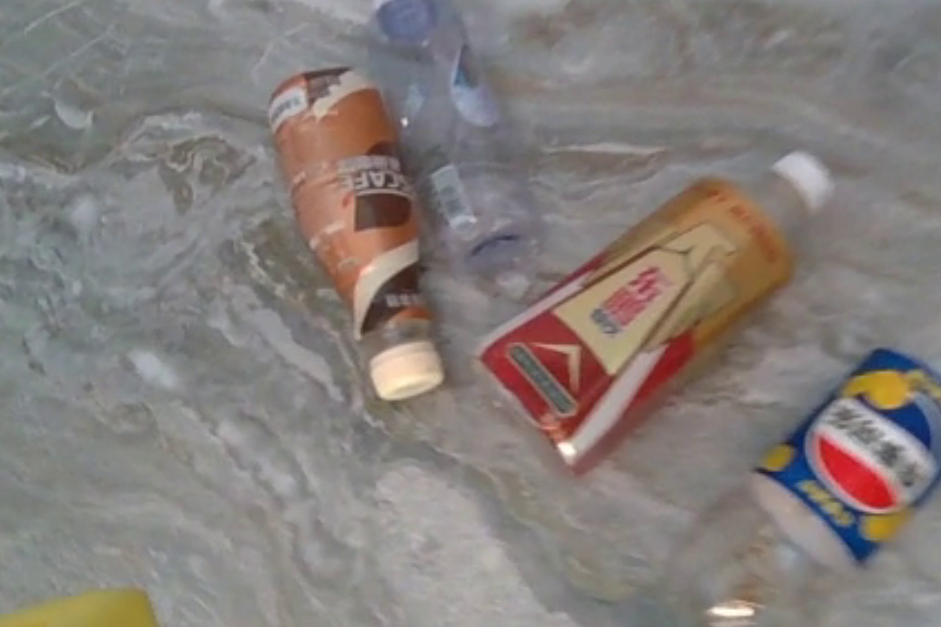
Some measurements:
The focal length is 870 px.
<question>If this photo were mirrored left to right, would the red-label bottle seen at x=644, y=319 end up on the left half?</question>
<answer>yes</answer>
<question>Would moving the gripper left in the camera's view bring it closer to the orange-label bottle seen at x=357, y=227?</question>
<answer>yes</answer>
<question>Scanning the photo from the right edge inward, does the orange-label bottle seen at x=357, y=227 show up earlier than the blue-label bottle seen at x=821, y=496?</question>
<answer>no</answer>
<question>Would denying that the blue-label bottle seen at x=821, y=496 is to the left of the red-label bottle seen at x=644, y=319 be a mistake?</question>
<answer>no</answer>
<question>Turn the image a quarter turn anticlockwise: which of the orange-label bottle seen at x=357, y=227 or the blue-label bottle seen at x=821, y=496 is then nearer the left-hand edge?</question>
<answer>the orange-label bottle</answer>
